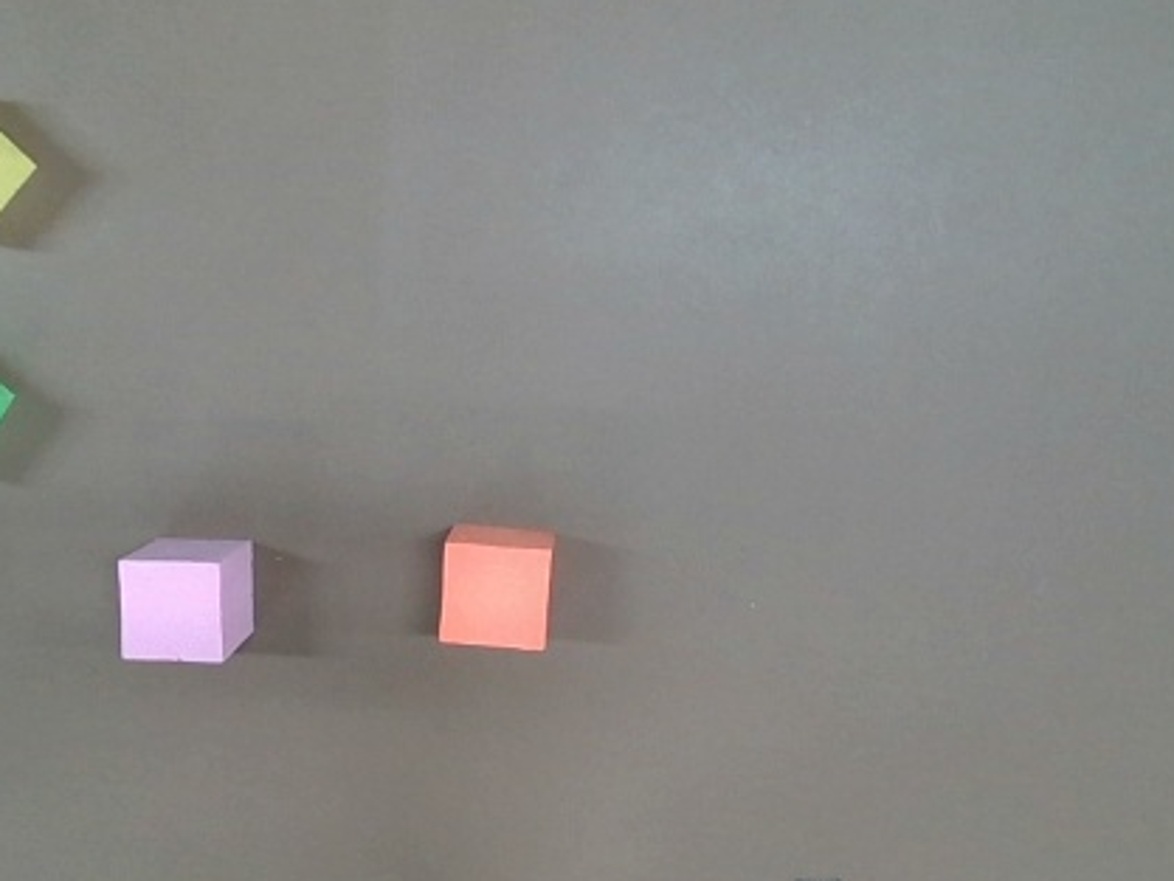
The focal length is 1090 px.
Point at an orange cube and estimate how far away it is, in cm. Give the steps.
Pixel: (496, 567)
Edges: (491, 645), (501, 527)
Span in pixels = sqrt((501 - 491)^2 + (645 - 527)^2) = 118 px
Real span: about 6.9 cm
Depth = focal length * real span / span in pixels = 1090 * 6.9 / 118 = 63.7 cm
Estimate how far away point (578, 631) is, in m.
0.691
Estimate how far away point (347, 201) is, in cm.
64.9
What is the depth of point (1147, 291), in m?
0.643
